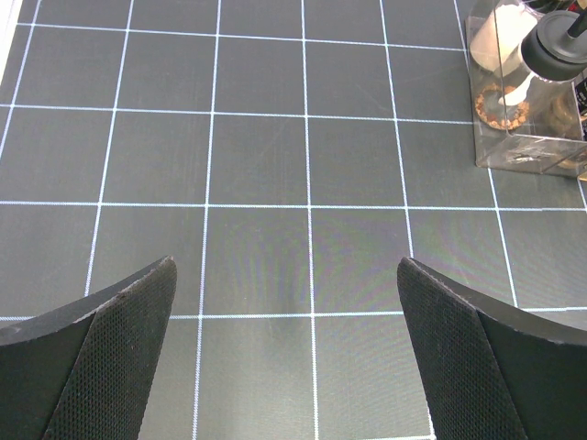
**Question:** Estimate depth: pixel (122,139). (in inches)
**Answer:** about 14.7 in

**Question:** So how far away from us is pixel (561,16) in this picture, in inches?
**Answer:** about 13.0 in

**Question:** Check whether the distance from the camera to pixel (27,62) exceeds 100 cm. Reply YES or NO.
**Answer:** NO

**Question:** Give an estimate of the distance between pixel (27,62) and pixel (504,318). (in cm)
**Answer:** about 49.9 cm

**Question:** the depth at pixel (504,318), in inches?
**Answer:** about 3.3 in

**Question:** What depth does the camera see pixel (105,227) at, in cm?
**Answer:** about 34.4 cm

